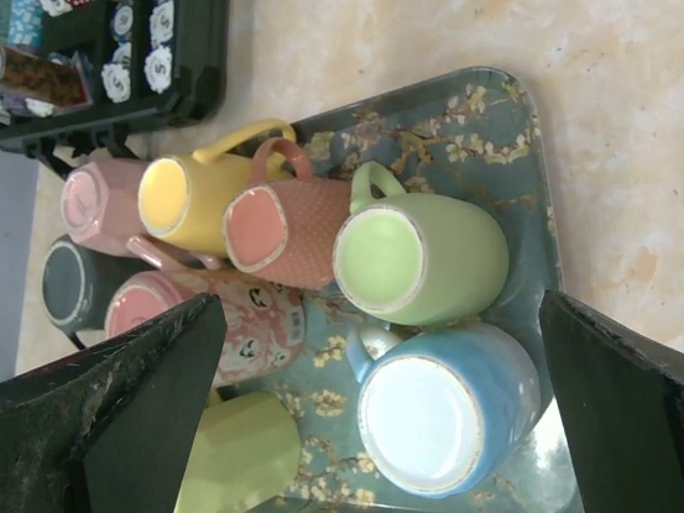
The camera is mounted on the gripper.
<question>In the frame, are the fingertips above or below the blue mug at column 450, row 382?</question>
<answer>above</answer>
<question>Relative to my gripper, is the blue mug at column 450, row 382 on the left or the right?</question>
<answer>right</answer>
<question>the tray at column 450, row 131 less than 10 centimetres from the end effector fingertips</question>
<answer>no</answer>
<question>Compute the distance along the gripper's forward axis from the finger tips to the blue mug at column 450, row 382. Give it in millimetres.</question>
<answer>34</answer>
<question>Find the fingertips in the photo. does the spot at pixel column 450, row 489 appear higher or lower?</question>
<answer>lower</answer>
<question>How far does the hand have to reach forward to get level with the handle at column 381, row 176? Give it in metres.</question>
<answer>0.181</answer>
